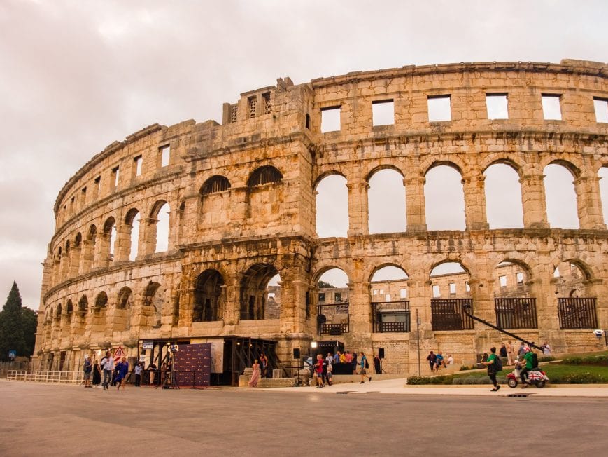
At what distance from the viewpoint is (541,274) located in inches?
950

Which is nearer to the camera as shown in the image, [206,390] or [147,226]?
[206,390]

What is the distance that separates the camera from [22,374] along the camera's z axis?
34.2 meters

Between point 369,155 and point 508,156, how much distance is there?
7.26 metres

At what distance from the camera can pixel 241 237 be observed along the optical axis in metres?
25.3

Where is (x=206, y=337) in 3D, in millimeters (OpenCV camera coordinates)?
(-4039, 4490, 20721)

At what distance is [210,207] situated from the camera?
27.4 metres

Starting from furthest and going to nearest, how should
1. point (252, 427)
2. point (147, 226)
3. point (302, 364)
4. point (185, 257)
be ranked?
point (147, 226)
point (185, 257)
point (302, 364)
point (252, 427)

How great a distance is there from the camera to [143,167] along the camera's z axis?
3349cm

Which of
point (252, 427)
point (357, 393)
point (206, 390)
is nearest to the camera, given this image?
point (252, 427)

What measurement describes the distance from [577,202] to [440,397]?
18.1 meters

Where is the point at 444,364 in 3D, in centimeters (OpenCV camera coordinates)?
(654, 629, 2313)

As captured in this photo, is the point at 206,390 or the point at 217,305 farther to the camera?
the point at 217,305

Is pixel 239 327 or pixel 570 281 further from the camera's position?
pixel 570 281

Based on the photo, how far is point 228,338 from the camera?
814 inches

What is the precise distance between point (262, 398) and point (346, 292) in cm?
3652

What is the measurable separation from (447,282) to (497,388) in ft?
121

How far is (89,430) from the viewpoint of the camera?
297 inches

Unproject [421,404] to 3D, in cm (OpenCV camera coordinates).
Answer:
(257, 385, 1088)

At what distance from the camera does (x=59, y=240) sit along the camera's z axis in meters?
45.1

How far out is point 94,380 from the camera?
80.7 ft

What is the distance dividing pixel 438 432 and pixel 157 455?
368 cm

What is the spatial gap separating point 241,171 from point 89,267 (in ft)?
57.0
